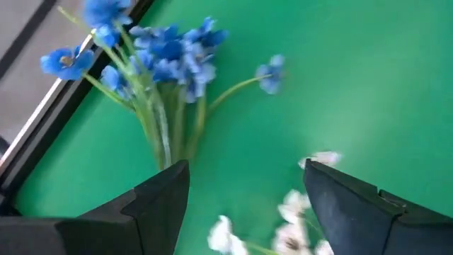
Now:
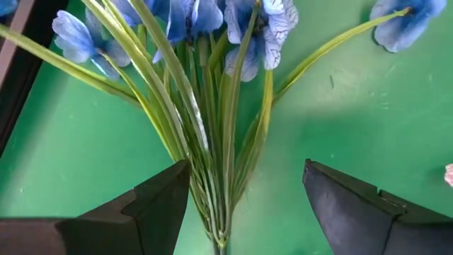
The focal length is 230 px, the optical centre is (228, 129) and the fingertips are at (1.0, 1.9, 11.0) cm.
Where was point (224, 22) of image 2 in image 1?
[178, 75]
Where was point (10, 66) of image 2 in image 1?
[75, 91]
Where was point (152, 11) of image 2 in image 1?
[148, 68]
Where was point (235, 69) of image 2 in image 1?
[183, 96]
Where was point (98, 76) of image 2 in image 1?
[118, 98]
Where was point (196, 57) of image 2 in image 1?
[166, 89]
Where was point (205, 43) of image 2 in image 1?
[170, 83]
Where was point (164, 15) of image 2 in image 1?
[152, 70]
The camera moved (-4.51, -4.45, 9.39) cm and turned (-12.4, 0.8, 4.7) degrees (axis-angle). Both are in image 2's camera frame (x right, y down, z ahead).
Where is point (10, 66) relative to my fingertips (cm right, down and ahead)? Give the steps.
Match in image 1: (75, 91)
Lens distortion: small
Without the rotation = (75, 91) rotated by (12.4, -0.8, -4.7) degrees = (57, 51)
Shift in x = 57 − 10 = 47 px
Pixels from centre = 57 − 228 = -171 px
Depth = (focal length × move right − pixels from centre × move ahead) ÷ shift = (230 × (-4.51) − (-171) × 9.39) ÷ 47 = (-1037.3 − (-1605.69)) ÷ 47 = 568.39 ÷ 47 = 12.1 cm
Right of the camera = (x − centre x) × depth ÷ focal length = (10 − 228) × 12.1 ÷ 230 = -11.5 cm
Down from the camera = (y − centre y) × depth ÷ focal length = (66 − 129) × 12.1 ÷ 230 = -3.3 cm
Offset = (right, down, depth) − fingertips = (-11.5, -3.3, 12.1) − (1.0, 1.9, 11.0) = (-12.5, -5.2, 1.1) cm
Between the fingers? no
